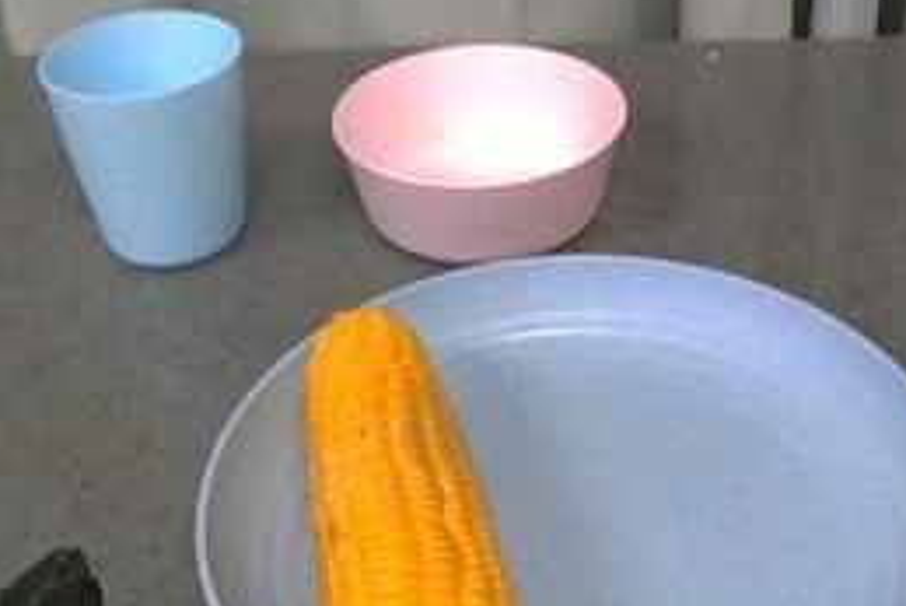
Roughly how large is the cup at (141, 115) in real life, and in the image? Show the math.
Actual size ≈ 10.1 cm
Opposite edges: (141, 12), (141, 264)
Apparent size = 264 - 12 = 252 px
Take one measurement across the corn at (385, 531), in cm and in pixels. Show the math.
Actual size ≈ 4.5 cm
Opposite edges: (320, 538), (490, 520)
Apparent size = √((490 - 320)² + (538 - 520)²) = 171 px
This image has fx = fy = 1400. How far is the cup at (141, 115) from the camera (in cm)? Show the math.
Depth = focal length × actual size / apparent size = 1400 × 10.1 / 252 = 56.1 cm
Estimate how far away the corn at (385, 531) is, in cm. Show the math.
Depth = focal length × actual size / apparent size = 1400 × 4.5 / 171 = 36.8 cm
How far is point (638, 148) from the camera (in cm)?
61.8
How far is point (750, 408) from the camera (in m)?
0.457
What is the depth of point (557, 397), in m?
0.466
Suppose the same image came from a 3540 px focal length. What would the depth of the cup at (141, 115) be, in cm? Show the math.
Depth = focal length × actual size / apparent size = 3540 × 10.1 / 252 = 141.9 cm
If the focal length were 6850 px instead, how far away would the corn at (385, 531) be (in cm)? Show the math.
Depth = focal length × actual size / apparent size = 6850 × 4.5 / 171 = 180.3 cm
